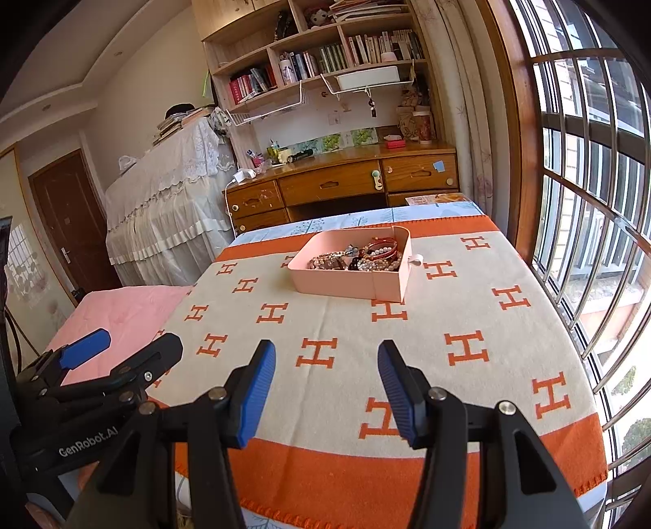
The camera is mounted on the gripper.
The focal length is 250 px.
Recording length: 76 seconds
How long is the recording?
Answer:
76 seconds
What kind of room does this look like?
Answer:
A bedroom
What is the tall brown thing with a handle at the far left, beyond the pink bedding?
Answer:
A door
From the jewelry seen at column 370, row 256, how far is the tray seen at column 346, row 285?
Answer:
7.0 centimeters.
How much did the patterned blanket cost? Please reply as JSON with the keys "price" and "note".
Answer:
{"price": null, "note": "The photo doesn't show what the blanket cost."}
